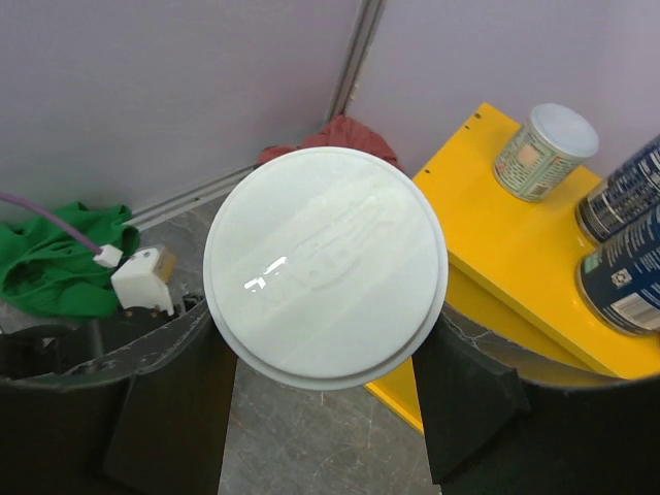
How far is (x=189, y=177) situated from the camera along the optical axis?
2.546ft

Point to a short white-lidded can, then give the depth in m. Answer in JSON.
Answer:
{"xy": [325, 266], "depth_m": 0.106}

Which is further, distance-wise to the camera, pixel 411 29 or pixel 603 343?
pixel 411 29

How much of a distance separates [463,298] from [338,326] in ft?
0.997

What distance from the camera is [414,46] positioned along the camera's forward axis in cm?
72.0

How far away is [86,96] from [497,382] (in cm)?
61.7

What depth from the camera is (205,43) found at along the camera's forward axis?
22.95 inches

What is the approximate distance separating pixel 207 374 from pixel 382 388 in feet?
1.768

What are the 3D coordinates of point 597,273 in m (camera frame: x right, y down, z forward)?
(0.227, 0.021, 0.337)

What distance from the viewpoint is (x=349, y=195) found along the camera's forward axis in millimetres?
111

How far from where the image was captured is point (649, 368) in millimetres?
329

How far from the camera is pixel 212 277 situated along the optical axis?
0.348ft

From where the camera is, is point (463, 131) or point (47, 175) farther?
point (47, 175)

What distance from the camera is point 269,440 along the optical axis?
1.787 ft

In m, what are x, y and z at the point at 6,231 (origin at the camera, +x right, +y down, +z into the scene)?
(-0.456, -0.024, 0.562)

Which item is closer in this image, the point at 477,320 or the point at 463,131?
the point at 477,320

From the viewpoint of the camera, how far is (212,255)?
0.354 feet

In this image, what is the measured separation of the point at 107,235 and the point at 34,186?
11.7cm
